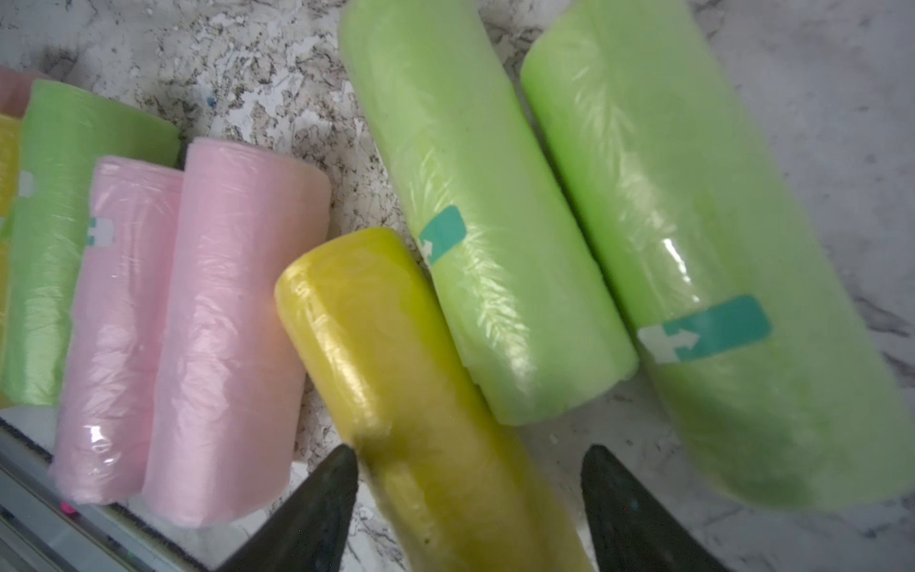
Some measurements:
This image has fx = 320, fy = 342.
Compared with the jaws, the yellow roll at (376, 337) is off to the left.
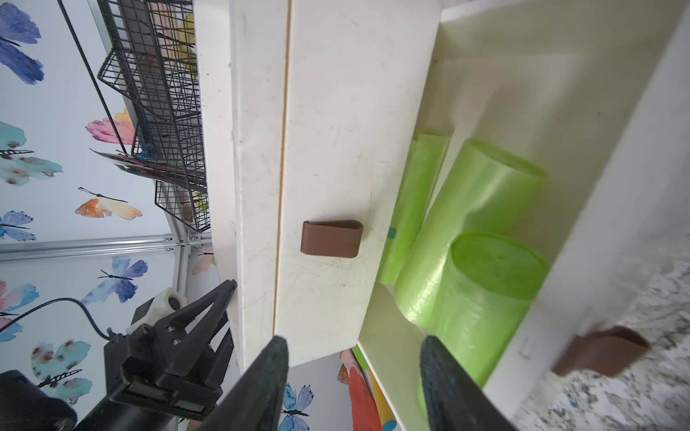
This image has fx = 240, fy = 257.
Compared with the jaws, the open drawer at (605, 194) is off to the right.
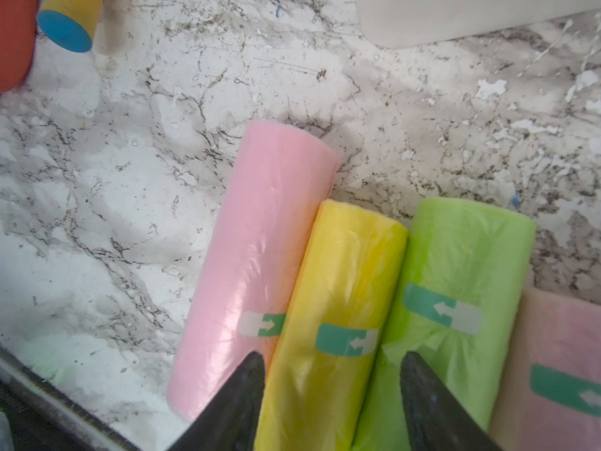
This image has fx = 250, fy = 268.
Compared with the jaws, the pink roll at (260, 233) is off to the left.
